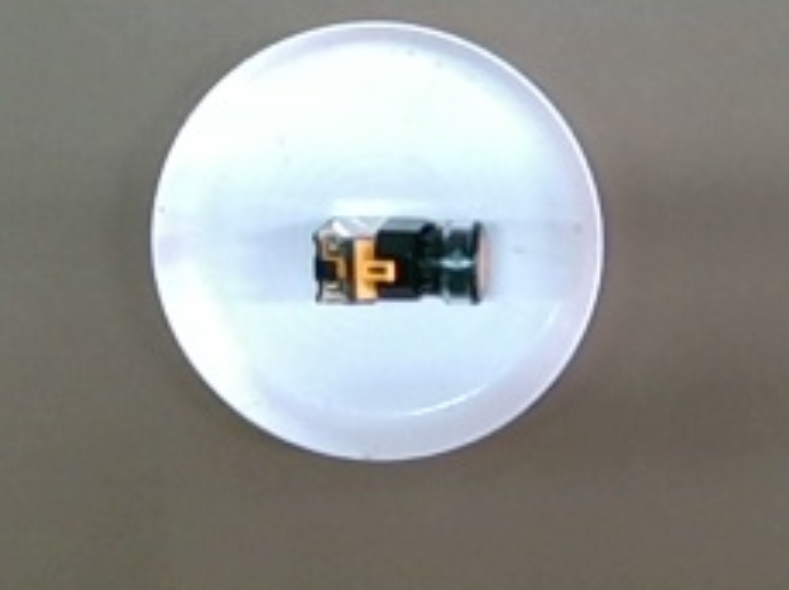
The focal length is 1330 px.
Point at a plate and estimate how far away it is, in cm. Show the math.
Position in the image: (361, 114)
Opposite edges: (152, 240), (602, 240)
Apparent size = 602 - 152 = 450 px
Real size: about 18.6 cm
Depth = focal length * real size / apparent size = 1330 * 18.6 / 450 = 55.0 cm
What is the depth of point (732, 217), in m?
0.568
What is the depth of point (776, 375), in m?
0.586
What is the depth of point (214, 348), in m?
0.563
